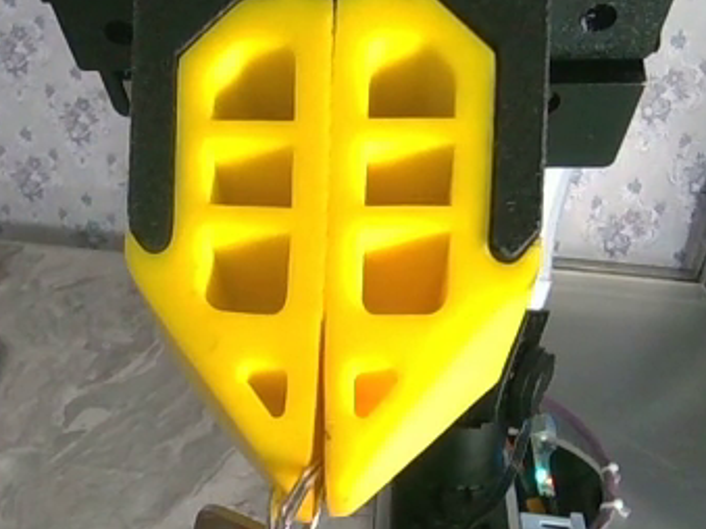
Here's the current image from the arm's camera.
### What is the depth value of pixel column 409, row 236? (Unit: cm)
10.1 centimetres.

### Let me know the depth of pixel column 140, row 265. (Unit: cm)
10.1 centimetres.

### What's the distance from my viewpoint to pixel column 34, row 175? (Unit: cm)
80.8 centimetres.

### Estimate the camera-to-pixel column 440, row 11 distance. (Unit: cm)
10.5 centimetres.

